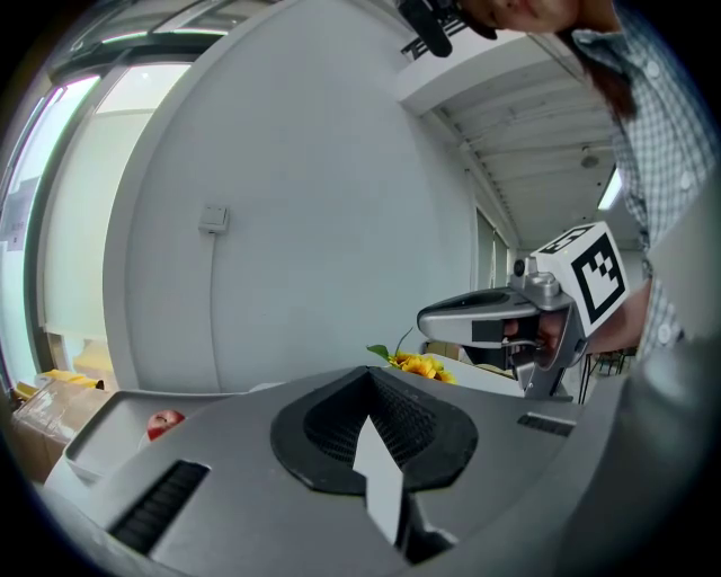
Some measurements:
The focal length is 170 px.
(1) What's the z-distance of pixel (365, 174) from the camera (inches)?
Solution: 27.7 inches
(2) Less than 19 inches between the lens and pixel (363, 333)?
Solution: no
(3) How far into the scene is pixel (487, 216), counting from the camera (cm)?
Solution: 230.4 centimeters
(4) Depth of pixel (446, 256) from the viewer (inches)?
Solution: 46.3 inches
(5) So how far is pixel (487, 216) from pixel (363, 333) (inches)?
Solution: 113.8 inches
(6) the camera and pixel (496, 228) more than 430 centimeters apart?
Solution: no
